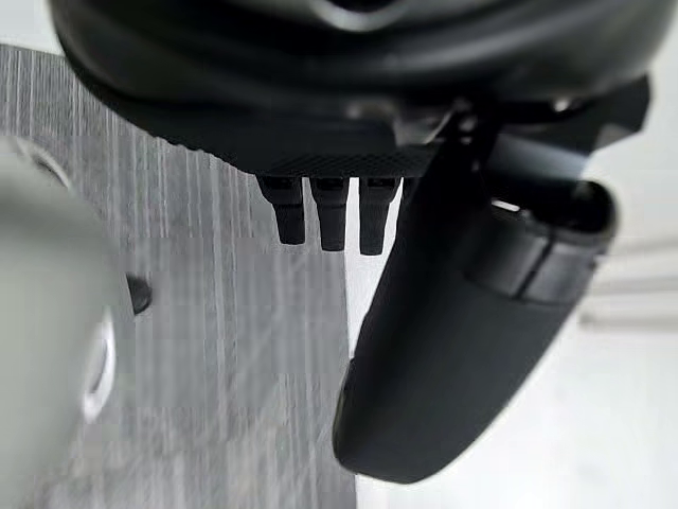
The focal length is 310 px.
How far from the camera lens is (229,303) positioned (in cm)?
59.9

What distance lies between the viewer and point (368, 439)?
67mm

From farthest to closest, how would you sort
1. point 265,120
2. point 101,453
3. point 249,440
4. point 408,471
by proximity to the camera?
point 249,440
point 101,453
point 408,471
point 265,120

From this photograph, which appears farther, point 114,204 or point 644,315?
point 114,204

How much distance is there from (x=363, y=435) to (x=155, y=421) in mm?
599

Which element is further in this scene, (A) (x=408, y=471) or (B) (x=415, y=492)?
(B) (x=415, y=492)

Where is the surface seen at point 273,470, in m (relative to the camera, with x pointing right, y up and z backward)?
(-0.153, -0.385, -0.609)

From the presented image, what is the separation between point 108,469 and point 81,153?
1.624ft

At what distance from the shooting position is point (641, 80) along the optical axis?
5.4 centimetres

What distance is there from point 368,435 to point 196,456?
2.039 feet

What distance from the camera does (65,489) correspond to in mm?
447

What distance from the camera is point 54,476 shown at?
442 mm

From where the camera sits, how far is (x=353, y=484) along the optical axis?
2.260 feet

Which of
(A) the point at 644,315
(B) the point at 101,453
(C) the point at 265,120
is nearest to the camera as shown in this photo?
(C) the point at 265,120

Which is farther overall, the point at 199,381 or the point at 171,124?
the point at 199,381

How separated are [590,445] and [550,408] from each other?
0.05 metres

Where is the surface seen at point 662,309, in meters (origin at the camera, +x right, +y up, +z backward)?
(0.261, -0.033, -0.266)

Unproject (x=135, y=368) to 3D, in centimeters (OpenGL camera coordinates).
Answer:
(-35.4, -16.0, -51.4)

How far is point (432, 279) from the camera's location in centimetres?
4.7

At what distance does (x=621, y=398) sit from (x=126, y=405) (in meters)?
0.65

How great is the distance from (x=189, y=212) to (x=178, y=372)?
11.14 inches

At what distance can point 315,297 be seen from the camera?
0.69 meters

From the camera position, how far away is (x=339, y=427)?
0.238 ft
